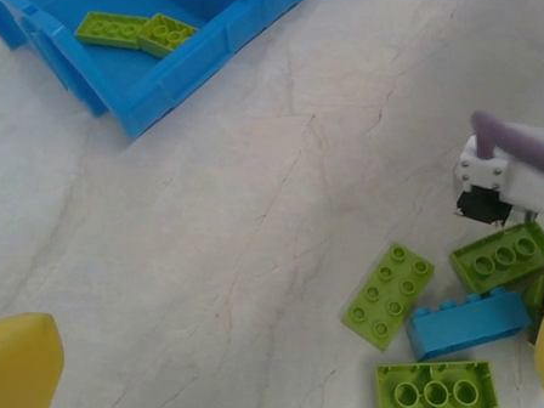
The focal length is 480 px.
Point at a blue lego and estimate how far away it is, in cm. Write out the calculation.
Pixel: (469, 323)
Opposite edges: (409, 337), (525, 305)
Span in the image = √((525 − 409)² + (337 − 305)²) = 120 px
Actual span ≈ 6.8 cm
Distance = focal length × actual span ÷ span in the image = 480 × 6.8 ÷ 120 = 27.2 cm
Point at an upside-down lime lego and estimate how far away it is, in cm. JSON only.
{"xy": [438, 394], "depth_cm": 26.4}
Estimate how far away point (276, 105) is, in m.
0.400
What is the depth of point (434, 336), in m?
0.263
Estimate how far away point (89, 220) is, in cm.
35.1
